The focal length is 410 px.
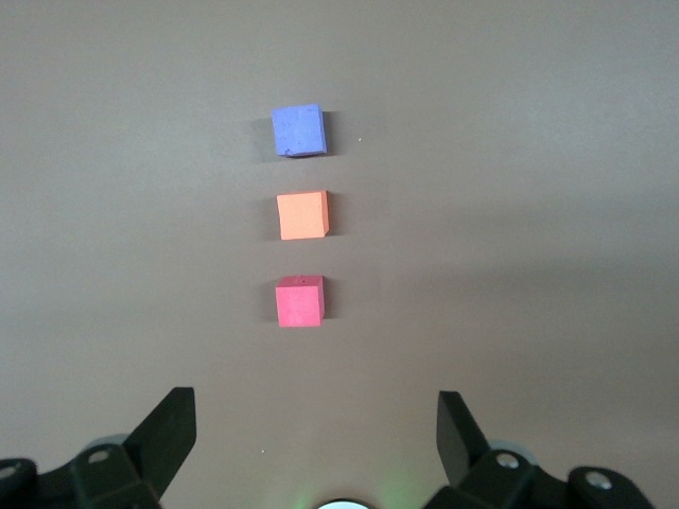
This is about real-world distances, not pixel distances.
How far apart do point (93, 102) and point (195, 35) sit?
7.10 inches

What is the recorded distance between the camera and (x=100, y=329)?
2.190 ft

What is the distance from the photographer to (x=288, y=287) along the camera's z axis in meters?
0.578

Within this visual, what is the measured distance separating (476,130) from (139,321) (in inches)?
23.41

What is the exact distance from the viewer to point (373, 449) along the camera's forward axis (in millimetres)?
685

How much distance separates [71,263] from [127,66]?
0.315 m

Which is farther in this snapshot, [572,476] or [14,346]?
[14,346]

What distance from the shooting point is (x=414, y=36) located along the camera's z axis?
55.4 cm

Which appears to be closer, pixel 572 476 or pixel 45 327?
pixel 572 476

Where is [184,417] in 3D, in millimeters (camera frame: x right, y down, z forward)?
(-55, 55, 141)

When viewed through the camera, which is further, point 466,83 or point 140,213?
point 140,213

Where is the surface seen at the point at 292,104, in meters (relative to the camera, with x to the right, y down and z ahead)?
(-0.072, -0.219, 0.581)

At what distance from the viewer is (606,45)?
544mm

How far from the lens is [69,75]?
588 mm

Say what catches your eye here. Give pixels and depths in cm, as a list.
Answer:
- purple cube (298, 130): 53.1 cm
- red-pink cube (299, 302): 58.0 cm
- orange block (302, 215): 55.1 cm

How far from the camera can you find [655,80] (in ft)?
1.803

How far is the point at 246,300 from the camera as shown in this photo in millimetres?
644

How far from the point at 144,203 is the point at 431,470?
63.3 centimetres
